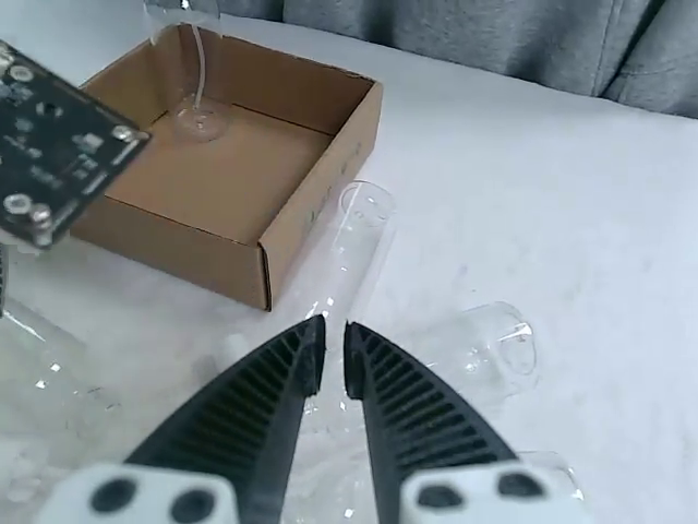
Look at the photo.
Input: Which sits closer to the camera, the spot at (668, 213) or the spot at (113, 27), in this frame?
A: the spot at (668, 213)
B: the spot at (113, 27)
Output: A
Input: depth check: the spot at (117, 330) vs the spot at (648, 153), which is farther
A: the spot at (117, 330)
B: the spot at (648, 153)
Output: B
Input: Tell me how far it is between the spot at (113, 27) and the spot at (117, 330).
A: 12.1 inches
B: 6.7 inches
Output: A
